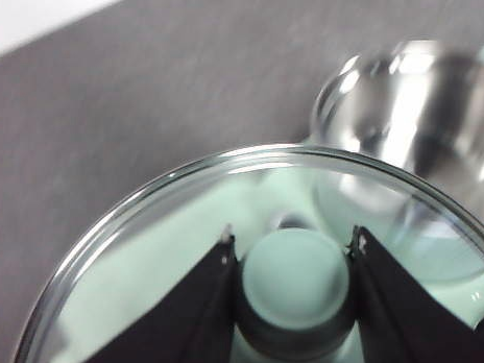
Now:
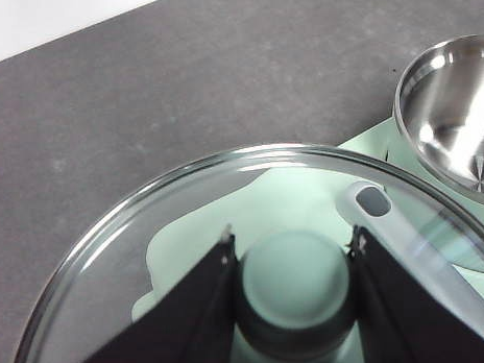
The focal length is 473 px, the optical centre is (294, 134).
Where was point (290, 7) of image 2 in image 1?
[213, 19]
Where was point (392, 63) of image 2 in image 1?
[321, 71]
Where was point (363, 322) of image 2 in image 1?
on the gripper
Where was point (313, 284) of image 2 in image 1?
moved
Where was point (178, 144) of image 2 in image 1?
[98, 178]
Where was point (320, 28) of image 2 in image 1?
[246, 39]
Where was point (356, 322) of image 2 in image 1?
on the gripper
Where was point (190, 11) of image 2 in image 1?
[105, 30]
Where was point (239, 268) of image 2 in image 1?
on the gripper
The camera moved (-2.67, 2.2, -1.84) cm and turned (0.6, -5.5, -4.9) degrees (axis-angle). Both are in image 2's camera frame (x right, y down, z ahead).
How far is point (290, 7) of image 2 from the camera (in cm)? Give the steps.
Same point in image 1: (213, 19)
Lens distortion: small
Without the rotation = (213, 19) rotated by (-0.6, 5.5, 4.9) degrees = (269, 21)
Parallax in x = 269 - 290 = -21 px
Pixels from centre = 269 - 294 = -25 px
Depth = (focal length · move right - pixels from centre · move ahead) / parallax = (473 · (-2.67) - (-25) · (-1.84)) / (-21) = (-1262.91 - 46) / (-21) = -1308.91 / (-21) = 62.3 cm
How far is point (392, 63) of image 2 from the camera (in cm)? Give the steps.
Same point in image 1: (321, 71)
Lens distortion: small
Without the rotation = (321, 71) rotated by (-0.6, 5.5, 4.9) degrees = (372, 80)
Parallax in x = 372 - 392 = -20 px
Pixels from centre = 372 - 294 = 78 px
Depth = (focal length · move right - pixels from centre · move ahead) / parallax = (473 · (-2.67) - 78 · (-1.84)) / (-20) = (-1262.91 - (-143.52)) / (-20) = -1119.39 / (-20) = 56.0 cm
